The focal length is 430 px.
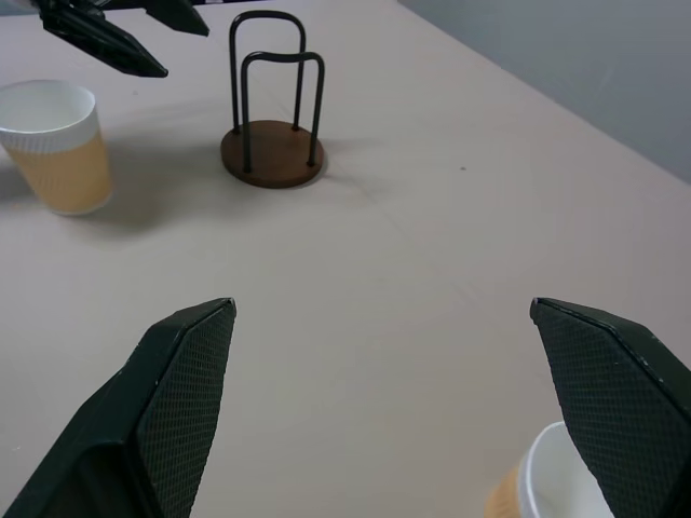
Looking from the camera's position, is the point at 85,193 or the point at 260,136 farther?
the point at 260,136

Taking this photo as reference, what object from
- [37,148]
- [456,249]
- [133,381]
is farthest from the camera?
[456,249]

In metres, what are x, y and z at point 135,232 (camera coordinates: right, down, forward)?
(-0.166, -0.022, 0.344)

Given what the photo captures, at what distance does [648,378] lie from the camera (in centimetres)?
6.6

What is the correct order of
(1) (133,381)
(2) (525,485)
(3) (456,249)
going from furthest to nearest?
(3) (456,249), (2) (525,485), (1) (133,381)

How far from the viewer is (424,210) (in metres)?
0.41

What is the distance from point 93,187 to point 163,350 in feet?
1.06

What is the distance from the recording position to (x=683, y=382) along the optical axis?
6.5 cm

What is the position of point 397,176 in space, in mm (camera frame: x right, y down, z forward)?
(60, -85, 438)

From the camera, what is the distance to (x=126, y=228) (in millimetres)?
345

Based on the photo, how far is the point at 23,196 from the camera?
0.36 metres

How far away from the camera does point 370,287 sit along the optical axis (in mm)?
341

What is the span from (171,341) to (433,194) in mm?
384

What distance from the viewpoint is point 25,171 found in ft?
1.03

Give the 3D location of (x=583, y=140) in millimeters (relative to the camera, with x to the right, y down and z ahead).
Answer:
(322, -157, 558)

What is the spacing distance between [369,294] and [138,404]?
281 mm

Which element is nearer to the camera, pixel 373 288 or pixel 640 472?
pixel 640 472

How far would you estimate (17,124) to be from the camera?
12.06 inches

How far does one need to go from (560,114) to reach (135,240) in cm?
57.7

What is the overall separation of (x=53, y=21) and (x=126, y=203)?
13.9 centimetres

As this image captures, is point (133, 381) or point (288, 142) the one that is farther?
point (288, 142)

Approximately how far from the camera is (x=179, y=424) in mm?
70

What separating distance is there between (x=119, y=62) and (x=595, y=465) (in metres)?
0.38
